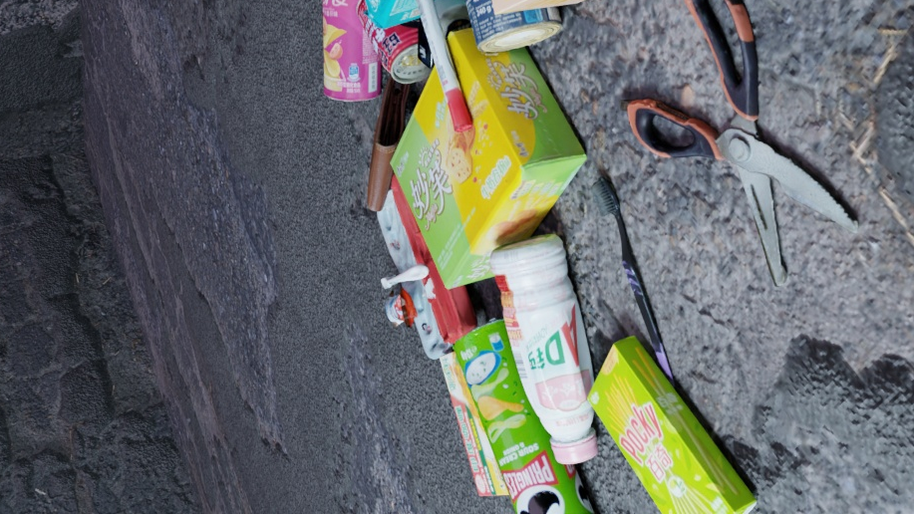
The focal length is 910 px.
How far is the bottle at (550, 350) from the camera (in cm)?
81.0
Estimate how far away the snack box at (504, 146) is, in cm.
85.9
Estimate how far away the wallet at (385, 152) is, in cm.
101.2
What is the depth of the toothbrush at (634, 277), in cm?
73.5
